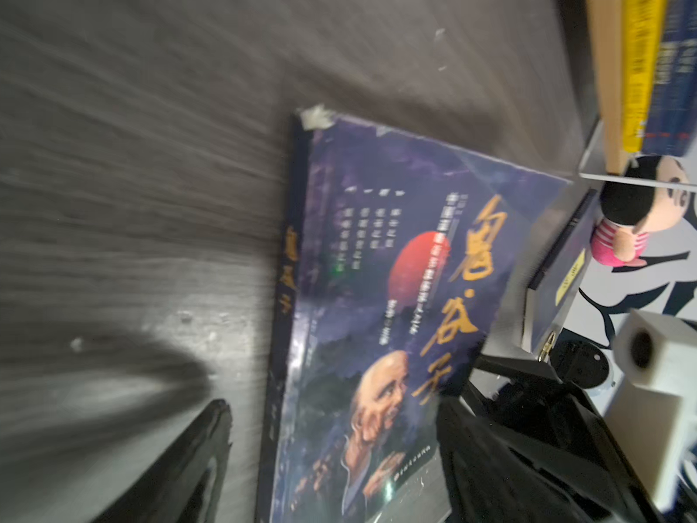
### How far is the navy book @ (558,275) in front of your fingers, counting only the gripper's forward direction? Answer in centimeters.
To be level with the navy book @ (558,275), the gripper must still advance 26.4 centimetres.

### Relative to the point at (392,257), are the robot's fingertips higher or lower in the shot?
The robot's fingertips are lower in the shot.

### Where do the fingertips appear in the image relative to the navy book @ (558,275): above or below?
The fingertips appear below the navy book @ (558,275) in the image.

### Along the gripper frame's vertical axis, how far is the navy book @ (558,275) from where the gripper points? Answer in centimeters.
The up/down offset of the navy book @ (558,275) from the tool axis, in the gripper frame, is 11.2 centimetres down.

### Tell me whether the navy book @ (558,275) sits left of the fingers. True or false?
False

